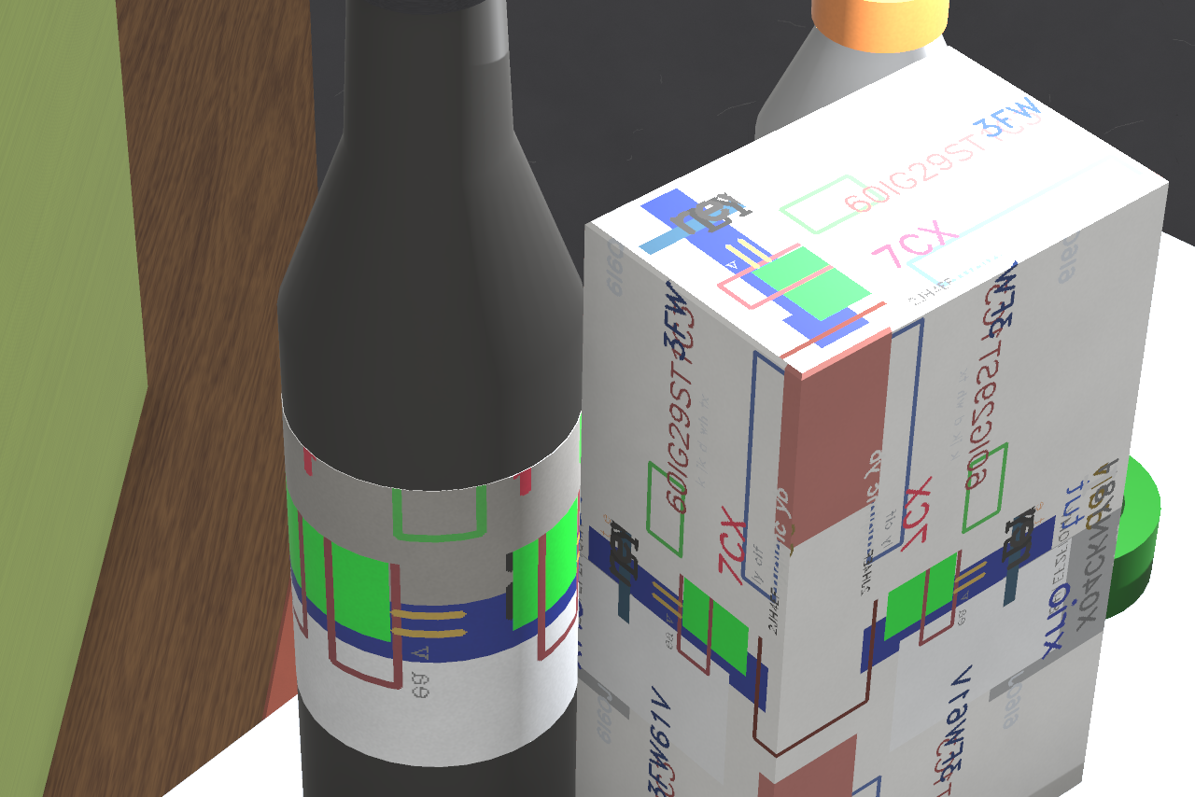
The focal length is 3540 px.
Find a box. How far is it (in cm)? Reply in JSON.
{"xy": [861, 451], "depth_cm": 65.4}
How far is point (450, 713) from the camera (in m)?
0.718
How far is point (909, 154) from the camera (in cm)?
68.2
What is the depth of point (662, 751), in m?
0.724
